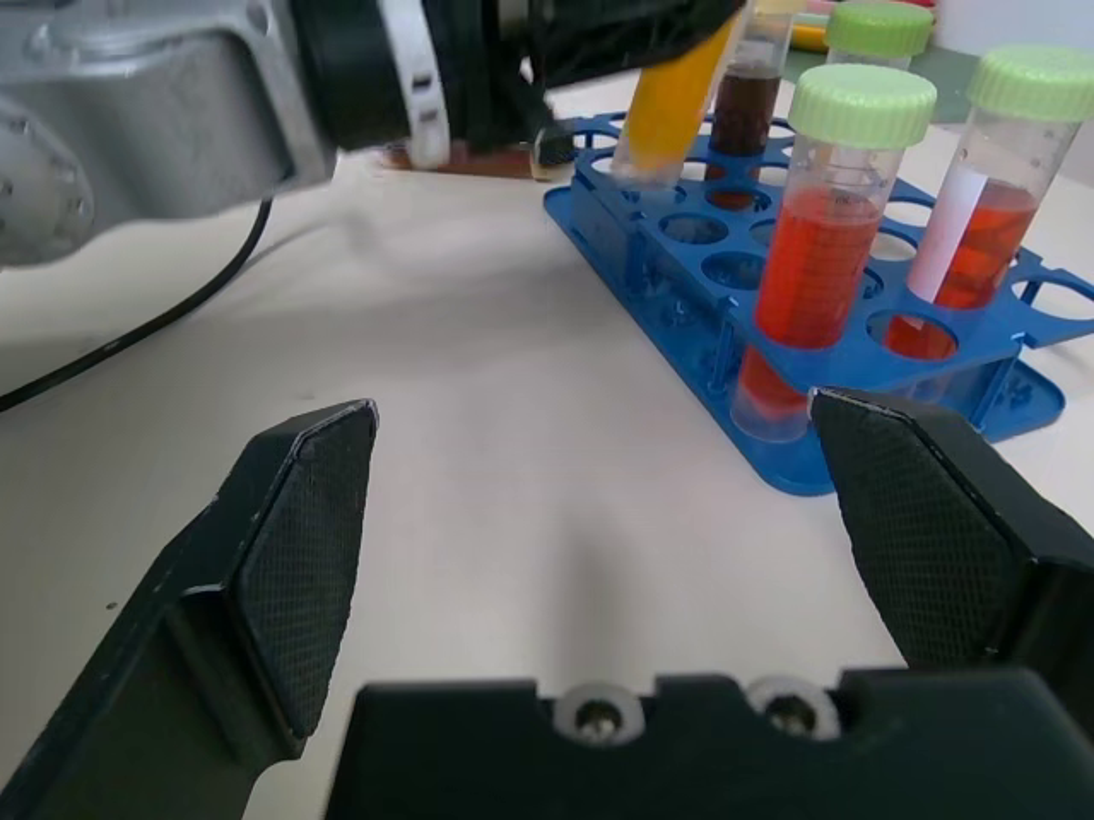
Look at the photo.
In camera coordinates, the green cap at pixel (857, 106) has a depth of 6.3 in.
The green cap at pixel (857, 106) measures 1.3 in across.
